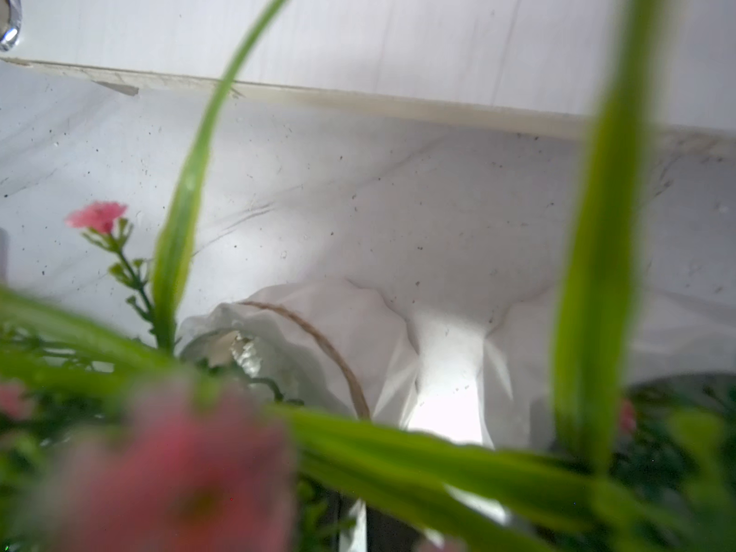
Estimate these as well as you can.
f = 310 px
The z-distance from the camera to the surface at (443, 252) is 158mm.
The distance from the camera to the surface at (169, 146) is 204mm.
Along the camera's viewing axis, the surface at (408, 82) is 95mm out.
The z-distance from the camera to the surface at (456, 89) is 91mm.
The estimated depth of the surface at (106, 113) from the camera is 220mm.
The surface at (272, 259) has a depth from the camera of 187mm.
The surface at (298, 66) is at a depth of 105mm.
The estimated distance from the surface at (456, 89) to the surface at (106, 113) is 266mm.
